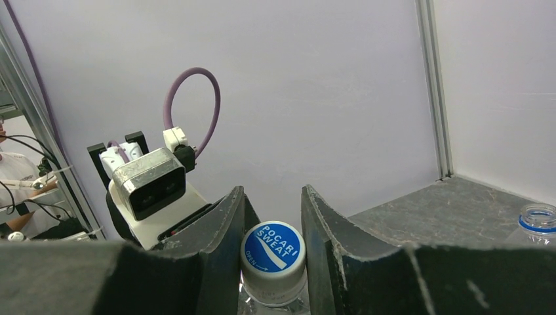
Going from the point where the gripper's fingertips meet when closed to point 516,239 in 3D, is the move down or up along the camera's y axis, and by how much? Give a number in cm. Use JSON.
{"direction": "down", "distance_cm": 6.4}

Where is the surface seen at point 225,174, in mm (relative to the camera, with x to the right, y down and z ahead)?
(-140, 43, 771)

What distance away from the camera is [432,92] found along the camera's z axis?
0.828 m

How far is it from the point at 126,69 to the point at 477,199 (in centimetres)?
90.7

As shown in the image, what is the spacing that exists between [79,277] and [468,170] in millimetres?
981

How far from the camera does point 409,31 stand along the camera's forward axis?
790 mm

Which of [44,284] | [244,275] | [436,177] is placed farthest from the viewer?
[436,177]

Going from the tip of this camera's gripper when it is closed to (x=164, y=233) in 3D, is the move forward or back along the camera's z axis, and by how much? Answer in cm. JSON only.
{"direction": "forward", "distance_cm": 6.3}

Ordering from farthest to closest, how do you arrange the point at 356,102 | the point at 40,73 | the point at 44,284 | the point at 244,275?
the point at 356,102 > the point at 40,73 > the point at 244,275 > the point at 44,284

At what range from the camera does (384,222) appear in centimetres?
71.0

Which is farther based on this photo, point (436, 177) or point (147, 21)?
point (436, 177)

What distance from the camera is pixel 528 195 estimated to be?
65.4 cm

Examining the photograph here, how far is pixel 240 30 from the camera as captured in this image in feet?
2.301

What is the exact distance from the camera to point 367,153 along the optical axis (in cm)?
84.5

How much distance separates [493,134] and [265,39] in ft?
2.033

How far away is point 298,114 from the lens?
30.59 inches

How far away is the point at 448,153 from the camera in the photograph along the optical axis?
2.854 ft

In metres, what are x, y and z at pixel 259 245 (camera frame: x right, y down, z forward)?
(-0.007, 0.037, 0.121)

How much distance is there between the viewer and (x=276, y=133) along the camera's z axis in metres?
0.776

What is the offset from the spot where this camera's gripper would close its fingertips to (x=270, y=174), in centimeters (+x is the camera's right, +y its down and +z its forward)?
(-1.6, 2.9, 64.9)

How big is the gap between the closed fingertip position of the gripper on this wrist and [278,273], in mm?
47

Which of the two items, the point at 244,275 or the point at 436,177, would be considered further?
the point at 436,177

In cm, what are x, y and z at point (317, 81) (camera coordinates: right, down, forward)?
(11.1, -20.8, 76.8)

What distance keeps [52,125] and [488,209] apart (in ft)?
3.366

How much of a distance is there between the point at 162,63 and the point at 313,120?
411mm

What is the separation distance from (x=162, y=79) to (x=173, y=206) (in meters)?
0.558

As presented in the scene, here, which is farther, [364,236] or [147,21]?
[147,21]
